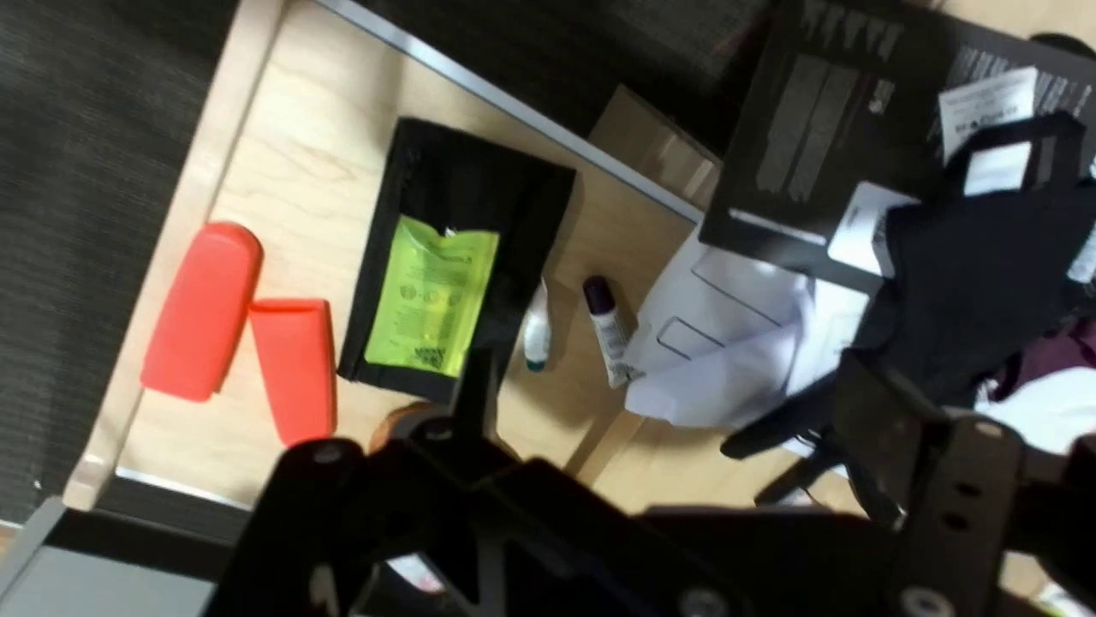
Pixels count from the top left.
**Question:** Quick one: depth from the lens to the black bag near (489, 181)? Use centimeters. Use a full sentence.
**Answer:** The camera is separated from the black bag near (489, 181) by 35.1 cm.

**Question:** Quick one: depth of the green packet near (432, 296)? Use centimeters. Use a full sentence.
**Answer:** The camera is separated from the green packet near (432, 296) by 37.2 cm.

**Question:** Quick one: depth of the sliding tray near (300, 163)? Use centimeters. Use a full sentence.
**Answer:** The camera is separated from the sliding tray near (300, 163) by 34.8 cm.

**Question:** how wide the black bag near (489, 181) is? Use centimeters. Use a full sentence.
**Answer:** The true width of the black bag near (489, 181) is 10.3 cm.

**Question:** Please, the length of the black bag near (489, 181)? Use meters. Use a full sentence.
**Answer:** Physically, the black bag near (489, 181) is about 0.165 m in length.

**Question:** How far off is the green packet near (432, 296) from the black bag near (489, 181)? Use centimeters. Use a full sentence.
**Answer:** From the black bag near (489, 181) to the green packet near (432, 296) it is 7.6 cm.

